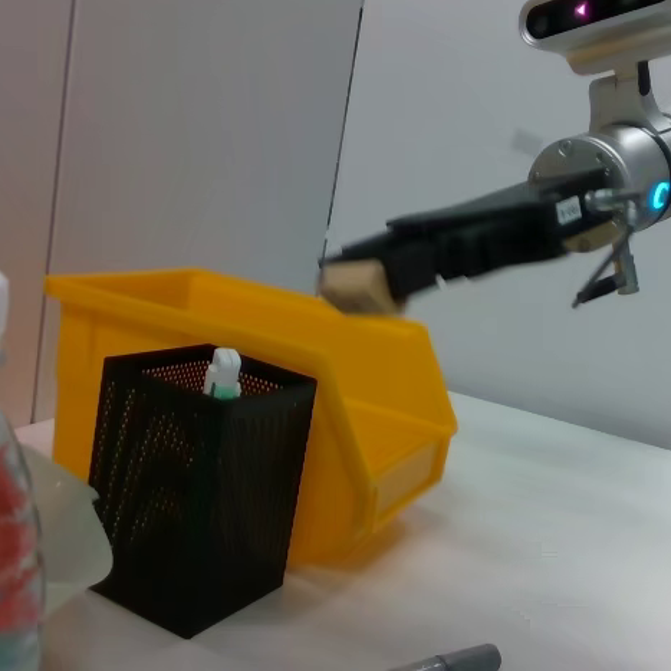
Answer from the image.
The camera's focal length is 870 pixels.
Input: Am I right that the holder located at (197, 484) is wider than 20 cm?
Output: No.
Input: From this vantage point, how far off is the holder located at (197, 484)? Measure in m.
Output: 0.37 m.
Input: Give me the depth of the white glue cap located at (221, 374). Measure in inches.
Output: 14 in.
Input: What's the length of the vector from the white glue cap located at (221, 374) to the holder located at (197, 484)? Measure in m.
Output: 0.05 m.
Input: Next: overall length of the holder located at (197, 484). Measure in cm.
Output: 14 cm.
